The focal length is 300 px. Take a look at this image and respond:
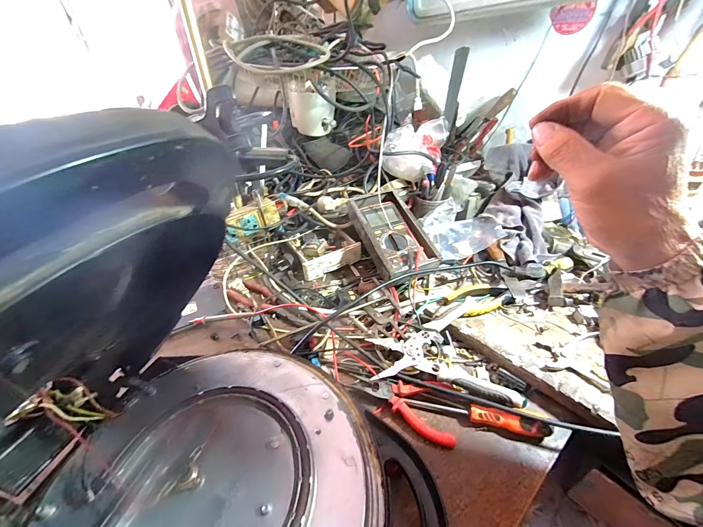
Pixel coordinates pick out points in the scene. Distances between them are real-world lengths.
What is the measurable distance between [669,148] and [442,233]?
46.9 centimetres

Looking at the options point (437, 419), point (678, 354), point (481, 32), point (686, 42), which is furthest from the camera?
point (481, 32)

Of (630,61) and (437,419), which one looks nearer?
(437,419)

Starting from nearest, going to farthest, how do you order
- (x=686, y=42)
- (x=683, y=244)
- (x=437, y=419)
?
(x=683, y=244), (x=437, y=419), (x=686, y=42)

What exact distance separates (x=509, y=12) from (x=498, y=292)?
0.632 m

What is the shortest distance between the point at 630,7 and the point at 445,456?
2.755 ft

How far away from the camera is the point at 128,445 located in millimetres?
284

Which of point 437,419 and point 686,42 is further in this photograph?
point 686,42

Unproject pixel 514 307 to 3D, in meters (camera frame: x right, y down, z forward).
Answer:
(0.268, 0.072, 0.493)

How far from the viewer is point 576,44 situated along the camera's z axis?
2.197 feet

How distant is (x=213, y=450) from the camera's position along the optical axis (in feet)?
0.946

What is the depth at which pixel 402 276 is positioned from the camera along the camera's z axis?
514 millimetres

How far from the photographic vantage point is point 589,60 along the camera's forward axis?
0.650m

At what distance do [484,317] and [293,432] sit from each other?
339 millimetres

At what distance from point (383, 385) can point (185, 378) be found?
242 mm

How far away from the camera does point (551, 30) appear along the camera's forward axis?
2.297 ft

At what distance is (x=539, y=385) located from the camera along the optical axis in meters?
0.402

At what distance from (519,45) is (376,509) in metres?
0.923

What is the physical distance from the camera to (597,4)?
0.616m

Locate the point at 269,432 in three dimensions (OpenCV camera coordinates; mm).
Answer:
(-83, 170, 302)

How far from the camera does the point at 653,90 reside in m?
0.579

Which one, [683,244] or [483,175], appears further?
[483,175]

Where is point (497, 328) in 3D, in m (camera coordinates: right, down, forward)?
(0.225, 0.100, 0.465)
